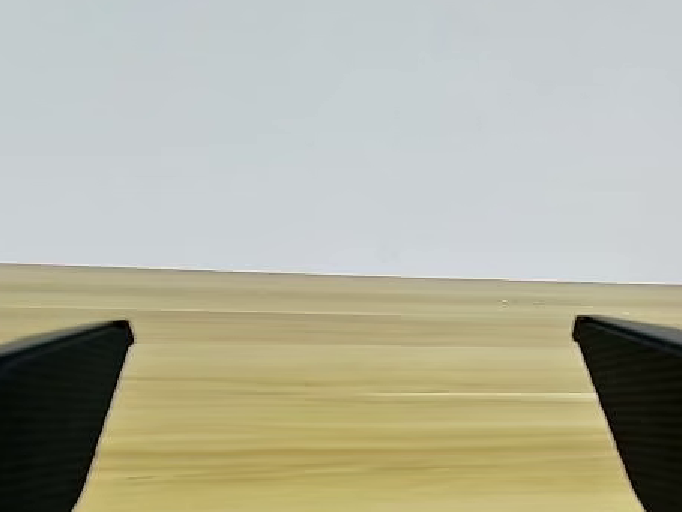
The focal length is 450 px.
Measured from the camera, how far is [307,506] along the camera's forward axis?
26.2 cm

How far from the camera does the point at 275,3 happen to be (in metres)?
0.64

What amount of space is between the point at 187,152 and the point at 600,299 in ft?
2.24

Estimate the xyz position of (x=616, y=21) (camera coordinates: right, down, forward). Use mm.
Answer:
(397, -334, 732)

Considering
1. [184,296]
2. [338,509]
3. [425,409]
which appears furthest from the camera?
[184,296]

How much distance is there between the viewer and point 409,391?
0.41 metres

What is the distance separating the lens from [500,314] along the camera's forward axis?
66.4 cm

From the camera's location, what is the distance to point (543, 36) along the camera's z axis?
711mm

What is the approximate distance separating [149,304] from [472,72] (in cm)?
55.2

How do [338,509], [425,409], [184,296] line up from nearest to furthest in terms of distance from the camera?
[338,509] < [425,409] < [184,296]

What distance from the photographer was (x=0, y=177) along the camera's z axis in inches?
24.57

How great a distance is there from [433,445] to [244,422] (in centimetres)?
14.7

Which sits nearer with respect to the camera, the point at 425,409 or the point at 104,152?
the point at 425,409

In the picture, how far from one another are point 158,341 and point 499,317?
1.494ft

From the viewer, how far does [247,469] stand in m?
0.29

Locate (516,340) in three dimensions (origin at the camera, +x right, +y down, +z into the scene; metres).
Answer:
(0.215, 0.105, 0.565)

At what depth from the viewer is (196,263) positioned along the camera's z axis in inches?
27.46

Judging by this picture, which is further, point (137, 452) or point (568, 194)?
point (568, 194)

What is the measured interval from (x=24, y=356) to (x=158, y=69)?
25.79 inches

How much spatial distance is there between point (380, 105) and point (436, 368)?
39.8cm

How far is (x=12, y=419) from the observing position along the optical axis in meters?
0.06

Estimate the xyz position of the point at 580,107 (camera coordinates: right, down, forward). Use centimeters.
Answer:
(36.0, -22.0, 74.7)

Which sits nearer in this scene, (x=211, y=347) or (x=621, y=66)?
(x=211, y=347)
